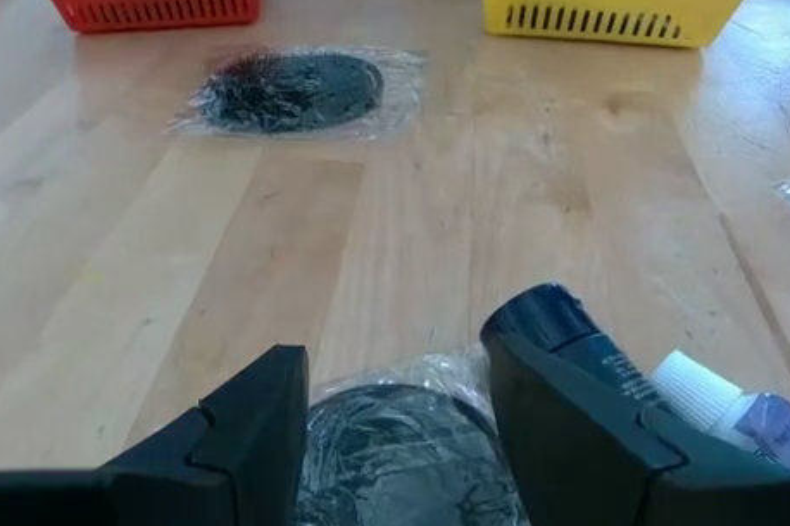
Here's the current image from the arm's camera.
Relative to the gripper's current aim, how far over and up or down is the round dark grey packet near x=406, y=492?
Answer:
Right by 0.5 centimeters and down by 4.6 centimeters
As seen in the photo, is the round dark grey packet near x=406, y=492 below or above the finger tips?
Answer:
Below
